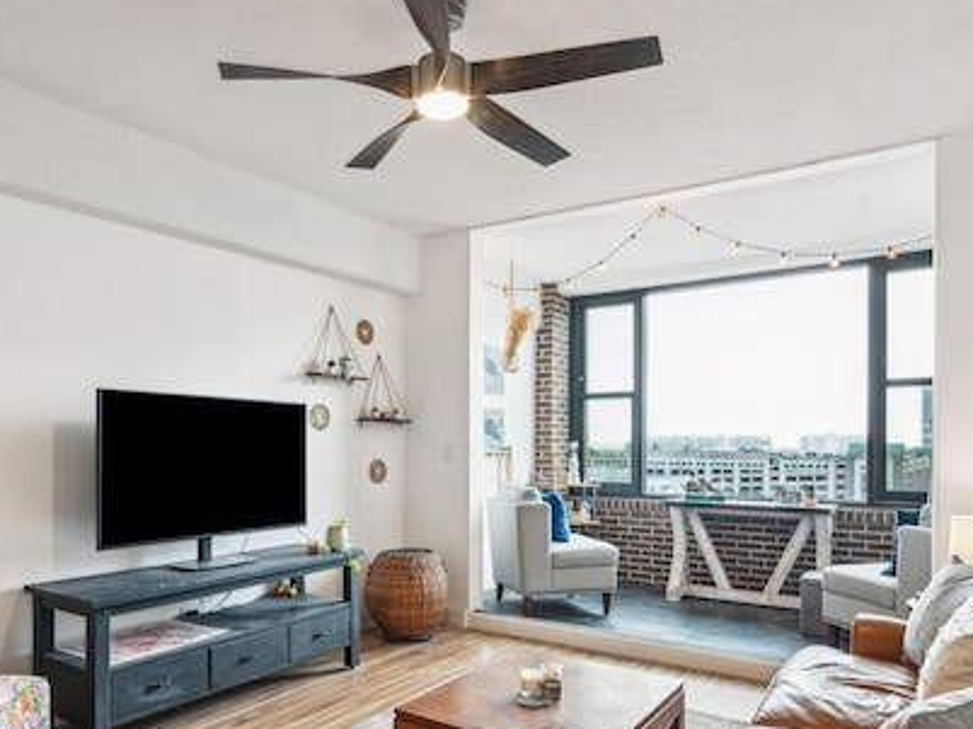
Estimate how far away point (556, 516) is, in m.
5.42
